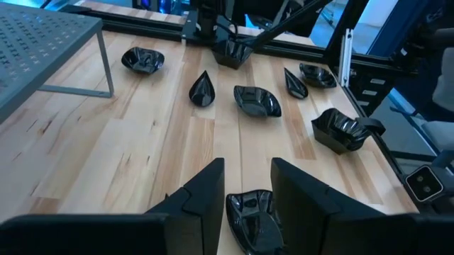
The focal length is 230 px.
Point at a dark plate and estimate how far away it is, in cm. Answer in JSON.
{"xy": [142, 60], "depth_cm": 48.3}
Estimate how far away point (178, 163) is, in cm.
33.8
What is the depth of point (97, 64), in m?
0.484
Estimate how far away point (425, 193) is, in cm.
34.1
